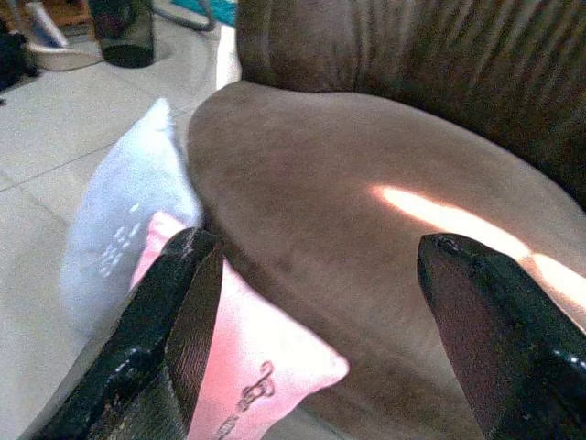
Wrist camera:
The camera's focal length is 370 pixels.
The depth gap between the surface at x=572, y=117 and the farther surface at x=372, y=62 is 0.11 m.
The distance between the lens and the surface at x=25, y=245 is 0.78 m.
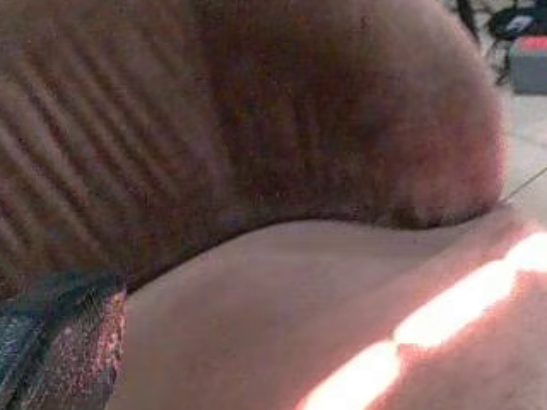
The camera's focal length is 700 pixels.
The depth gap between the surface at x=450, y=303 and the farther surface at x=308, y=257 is 0.14 m.
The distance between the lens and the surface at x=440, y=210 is 0.74 m.
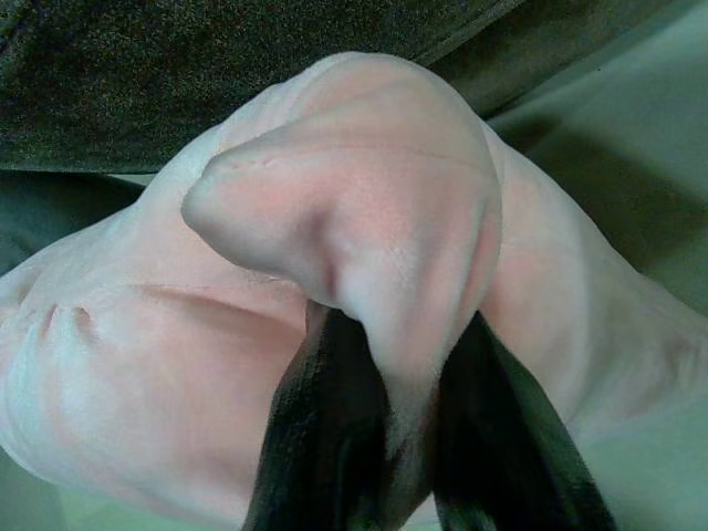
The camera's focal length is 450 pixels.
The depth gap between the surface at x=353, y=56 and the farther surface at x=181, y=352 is 0.02 m.
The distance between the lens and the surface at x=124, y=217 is 0.13 m.
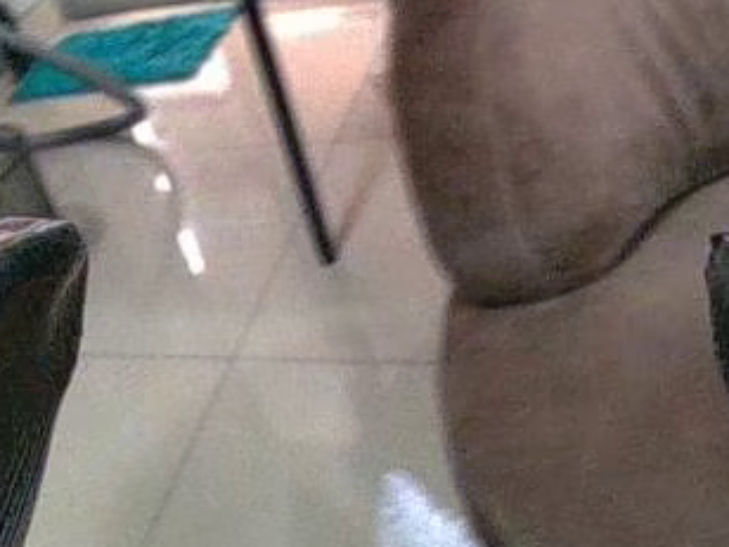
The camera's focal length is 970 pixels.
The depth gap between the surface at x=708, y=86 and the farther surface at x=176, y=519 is 0.38 m.
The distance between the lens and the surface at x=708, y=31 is 0.75 m.
